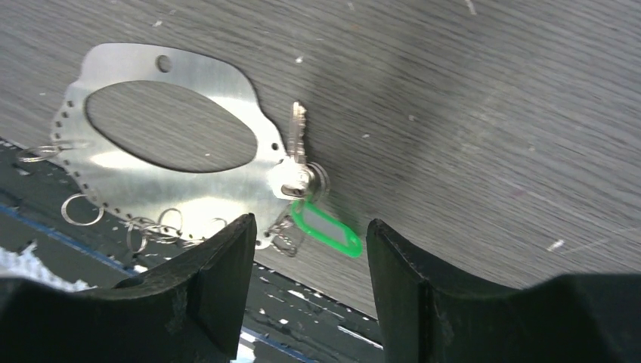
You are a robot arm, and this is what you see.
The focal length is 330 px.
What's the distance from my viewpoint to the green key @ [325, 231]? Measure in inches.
Looks like 7.5 in.
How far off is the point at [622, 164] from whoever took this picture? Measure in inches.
5.6 in, roughly.
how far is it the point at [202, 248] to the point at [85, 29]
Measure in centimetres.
About 15.8 cm apart.
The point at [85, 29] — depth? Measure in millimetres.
178 mm from the camera.
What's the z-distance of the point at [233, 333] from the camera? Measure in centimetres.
I'd estimate 11.0 cm.
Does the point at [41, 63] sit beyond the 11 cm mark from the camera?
Yes
